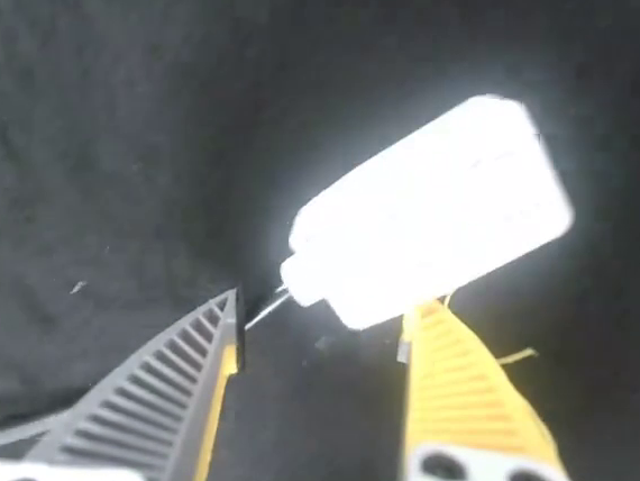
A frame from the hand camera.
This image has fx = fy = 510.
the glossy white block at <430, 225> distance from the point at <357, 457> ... 0.083 m
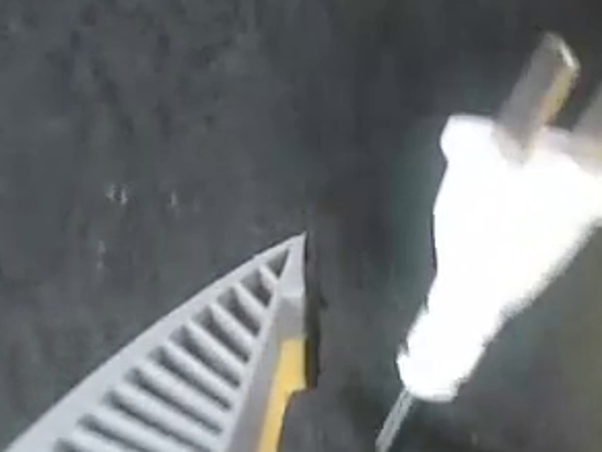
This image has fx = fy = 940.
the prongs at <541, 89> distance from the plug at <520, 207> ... 0.015 m
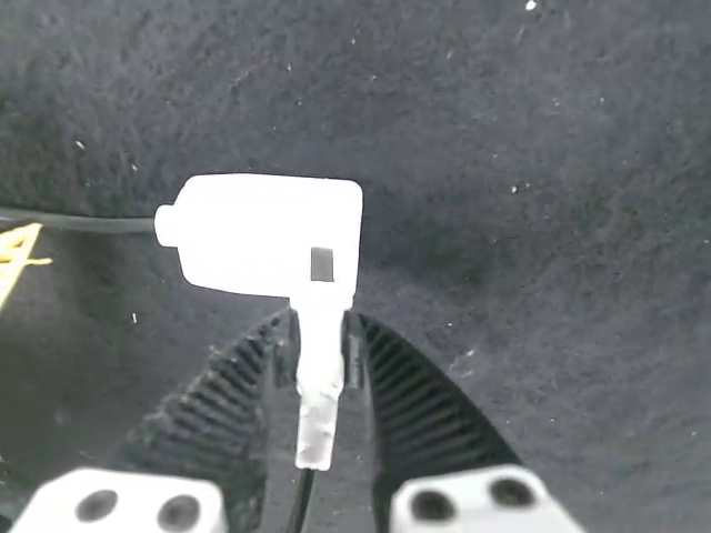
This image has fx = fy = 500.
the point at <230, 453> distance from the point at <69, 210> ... 0.096 m
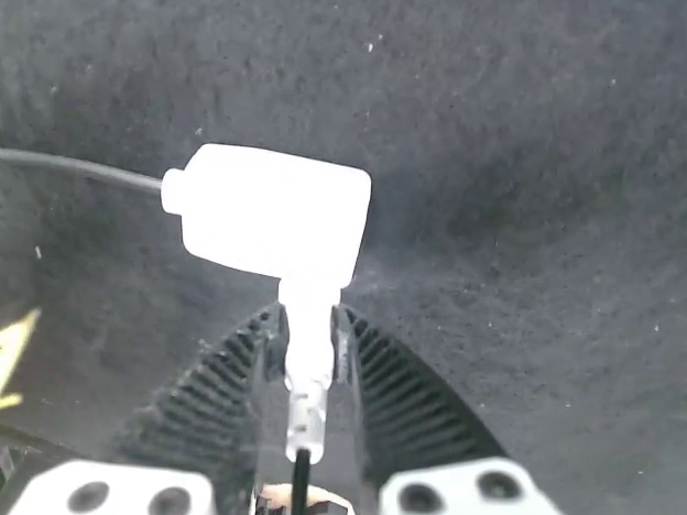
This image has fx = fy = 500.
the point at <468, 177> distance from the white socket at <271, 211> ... 0.054 m
